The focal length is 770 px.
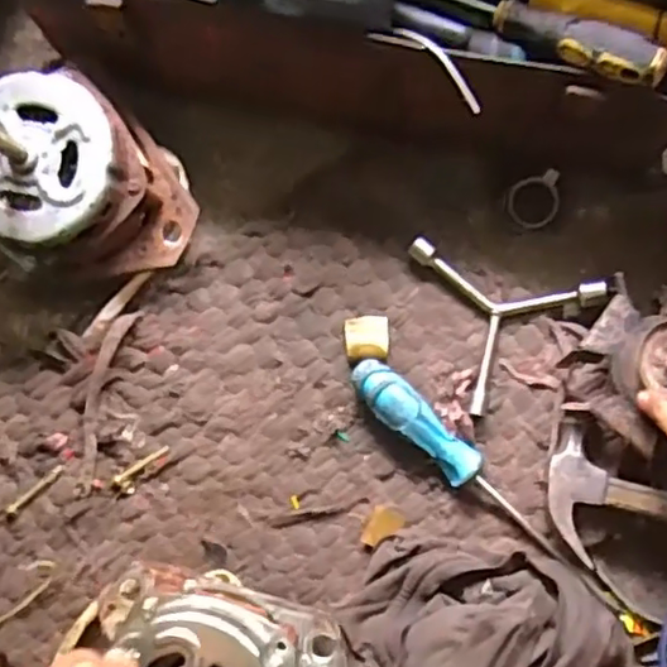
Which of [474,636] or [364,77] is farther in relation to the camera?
[364,77]

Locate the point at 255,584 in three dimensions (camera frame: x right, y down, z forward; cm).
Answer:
(-5.7, 18.2, 55.3)

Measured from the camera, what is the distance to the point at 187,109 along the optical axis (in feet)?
1.92

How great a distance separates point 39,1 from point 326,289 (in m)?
0.27

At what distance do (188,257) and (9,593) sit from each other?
28.1 cm

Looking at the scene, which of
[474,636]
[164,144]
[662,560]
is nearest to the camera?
[474,636]

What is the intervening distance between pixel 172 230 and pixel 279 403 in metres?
0.15

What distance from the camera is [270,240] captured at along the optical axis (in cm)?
58.9

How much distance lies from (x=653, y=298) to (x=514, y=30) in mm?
214

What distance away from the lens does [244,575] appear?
555 millimetres

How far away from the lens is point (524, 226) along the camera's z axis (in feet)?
1.93

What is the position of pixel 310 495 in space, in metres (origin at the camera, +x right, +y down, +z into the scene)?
(-0.017, 0.119, 0.562)

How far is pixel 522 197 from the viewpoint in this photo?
1.933 feet

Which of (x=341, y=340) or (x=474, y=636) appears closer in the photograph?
(x=474, y=636)

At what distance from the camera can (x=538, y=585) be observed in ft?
1.65

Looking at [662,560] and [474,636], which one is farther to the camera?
[662,560]

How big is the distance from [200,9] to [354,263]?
19.8cm

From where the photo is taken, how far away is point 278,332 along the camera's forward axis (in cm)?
57.9

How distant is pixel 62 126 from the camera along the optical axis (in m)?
0.51

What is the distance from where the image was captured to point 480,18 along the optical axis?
51.7cm

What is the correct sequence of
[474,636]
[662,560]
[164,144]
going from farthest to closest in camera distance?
[164,144]
[662,560]
[474,636]

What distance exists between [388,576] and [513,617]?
0.09m

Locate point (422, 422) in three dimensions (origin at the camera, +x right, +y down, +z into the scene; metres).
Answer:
(0.062, 0.062, 0.535)
